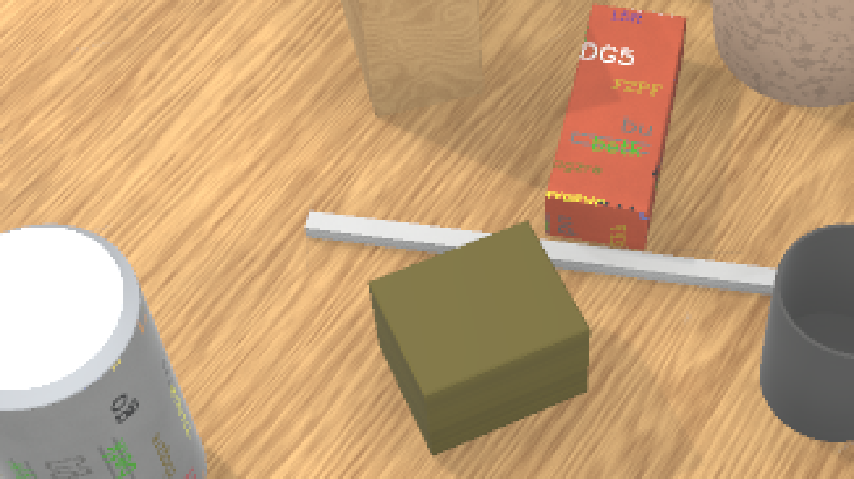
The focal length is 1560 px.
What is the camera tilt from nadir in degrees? 35°
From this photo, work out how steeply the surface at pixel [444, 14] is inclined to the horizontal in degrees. 90°
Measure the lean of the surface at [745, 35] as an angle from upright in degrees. 5°
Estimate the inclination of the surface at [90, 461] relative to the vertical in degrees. 0°
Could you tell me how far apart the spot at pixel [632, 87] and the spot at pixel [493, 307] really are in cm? 13.1 cm
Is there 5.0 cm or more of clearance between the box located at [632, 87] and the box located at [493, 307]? nope
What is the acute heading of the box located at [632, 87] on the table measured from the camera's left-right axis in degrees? 76°
